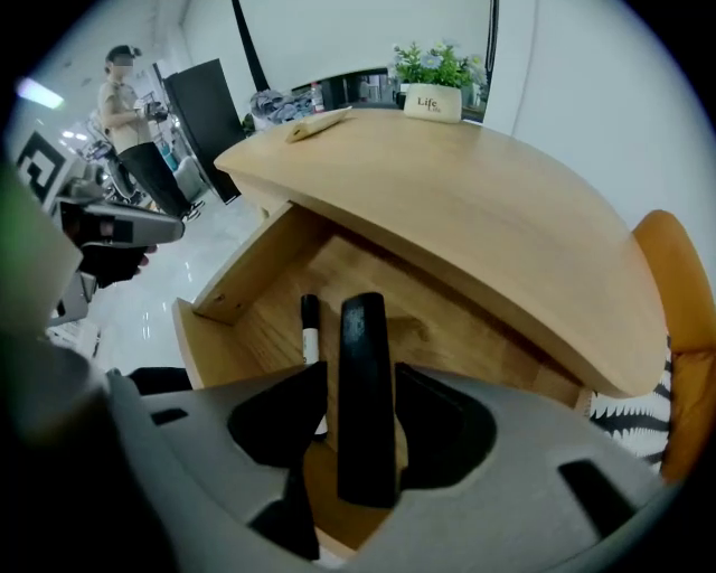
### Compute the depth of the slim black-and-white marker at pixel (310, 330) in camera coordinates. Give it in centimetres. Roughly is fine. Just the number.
16

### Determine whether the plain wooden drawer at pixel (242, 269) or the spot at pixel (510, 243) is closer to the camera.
spot at pixel (510, 243)

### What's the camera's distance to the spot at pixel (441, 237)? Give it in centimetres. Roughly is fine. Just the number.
8

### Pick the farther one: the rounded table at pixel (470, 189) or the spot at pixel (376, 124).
spot at pixel (376, 124)

